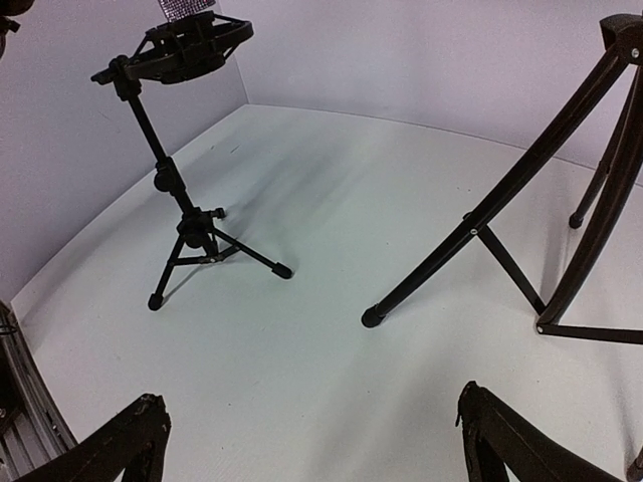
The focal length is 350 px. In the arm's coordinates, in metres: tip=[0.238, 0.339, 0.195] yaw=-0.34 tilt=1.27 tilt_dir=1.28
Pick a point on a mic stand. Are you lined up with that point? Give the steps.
Mic stand: at (186, 231)
Where the gripper would land if lowered vertically: (360, 481)
Gap right in the picture ≈ -0.161 m
Gap up in the picture ≈ 0.243 m
Picture right, in the arm's axes = (cos(yaw), sin(yaw)) = (cos(-0.34), sin(-0.34)) = (0.943, -0.333)
Picture up, in the arm's axes = (-sin(yaw), cos(yaw)) = (0.333, 0.943)
Move = gap right · picture right + gap up · picture up = -0.161 · (0.943, -0.333) + 0.243 · (0.333, 0.943) = (-0.071, 0.283) m
Target = tip + move = (0.238, 0.339) + (-0.071, 0.283) = (0.167, 0.622) m
Length of the move = √((-0.071)² + 0.283²) = 0.292 m
Lined up (within 0.02 m)? 0.292 ≥ 0.02, so no
